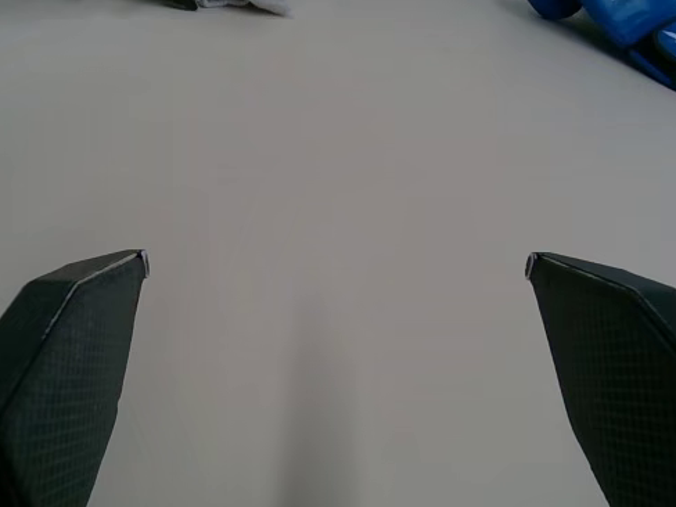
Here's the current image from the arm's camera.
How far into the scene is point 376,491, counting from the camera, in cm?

14.5 centimetres

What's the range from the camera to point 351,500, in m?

0.141 metres

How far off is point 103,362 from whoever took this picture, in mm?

77 millimetres

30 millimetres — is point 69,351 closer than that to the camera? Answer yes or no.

No

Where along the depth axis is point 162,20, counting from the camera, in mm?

376 millimetres

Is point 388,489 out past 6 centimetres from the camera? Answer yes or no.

Yes

